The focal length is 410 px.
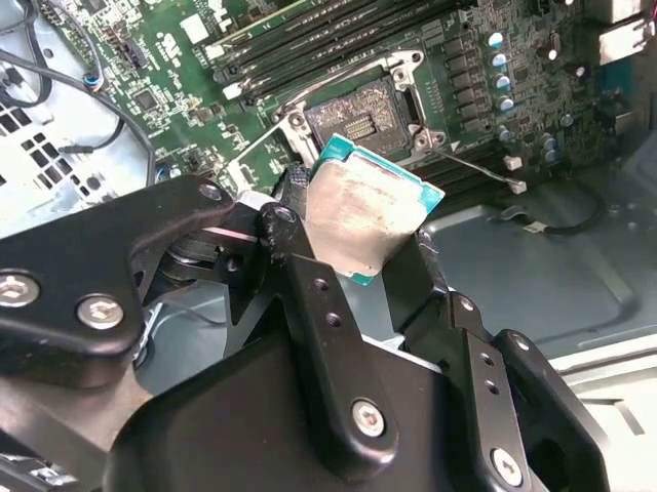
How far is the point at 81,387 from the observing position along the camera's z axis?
58 mm

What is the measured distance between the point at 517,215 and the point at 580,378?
13.0 cm

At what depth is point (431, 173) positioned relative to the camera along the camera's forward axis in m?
0.291

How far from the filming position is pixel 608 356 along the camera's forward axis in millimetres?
181

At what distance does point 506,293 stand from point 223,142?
207 mm

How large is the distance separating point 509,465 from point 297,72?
23.8cm

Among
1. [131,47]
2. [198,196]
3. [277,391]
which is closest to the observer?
[277,391]

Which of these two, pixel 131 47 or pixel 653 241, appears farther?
pixel 131 47

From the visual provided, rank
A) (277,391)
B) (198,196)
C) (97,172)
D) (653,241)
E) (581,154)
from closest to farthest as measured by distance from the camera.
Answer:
(277,391) < (198,196) < (653,241) < (581,154) < (97,172)

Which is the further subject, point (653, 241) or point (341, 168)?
point (653, 241)

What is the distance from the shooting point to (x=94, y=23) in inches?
9.33

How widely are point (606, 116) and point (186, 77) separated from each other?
26.5 cm

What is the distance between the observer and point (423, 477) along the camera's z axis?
6.6 cm

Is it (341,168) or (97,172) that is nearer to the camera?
(341,168)

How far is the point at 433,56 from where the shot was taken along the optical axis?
0.246 metres

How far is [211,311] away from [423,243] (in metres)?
0.245

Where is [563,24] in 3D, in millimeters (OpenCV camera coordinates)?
(138, -129, 235)

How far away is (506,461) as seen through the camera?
2.69 inches

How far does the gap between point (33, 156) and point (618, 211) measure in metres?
0.376

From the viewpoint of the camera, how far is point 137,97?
0.860ft

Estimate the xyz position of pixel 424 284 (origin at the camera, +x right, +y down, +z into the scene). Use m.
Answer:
(0.032, 0.013, 0.131)

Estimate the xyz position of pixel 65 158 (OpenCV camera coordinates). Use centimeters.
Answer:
(-18.9, -6.2, 29.2)

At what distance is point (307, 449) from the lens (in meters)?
0.061
